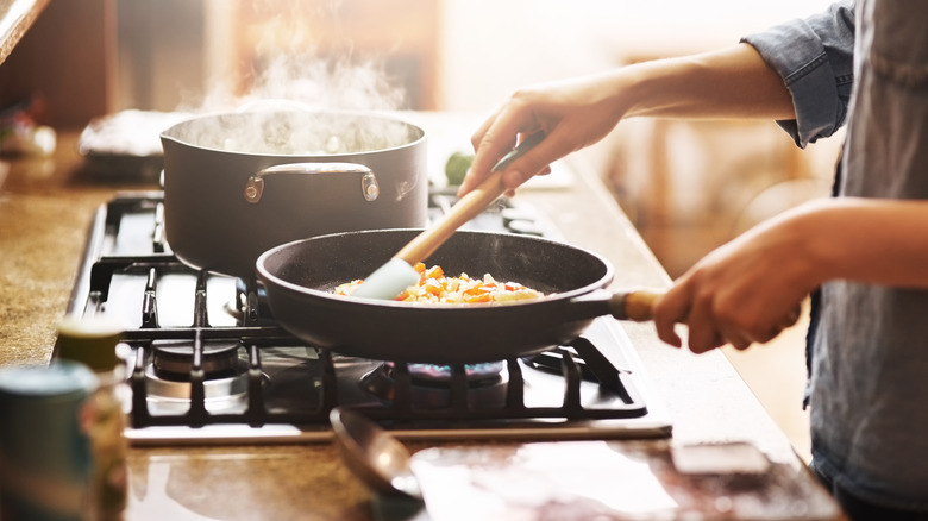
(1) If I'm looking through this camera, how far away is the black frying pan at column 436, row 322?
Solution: 119 cm.
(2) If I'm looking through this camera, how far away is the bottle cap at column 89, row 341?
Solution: 102 cm.
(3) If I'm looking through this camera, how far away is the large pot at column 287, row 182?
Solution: 139 cm.
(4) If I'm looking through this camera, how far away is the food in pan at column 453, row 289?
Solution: 138 cm.
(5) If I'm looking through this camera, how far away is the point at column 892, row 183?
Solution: 118 cm.
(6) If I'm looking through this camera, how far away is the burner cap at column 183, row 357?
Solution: 130 cm.
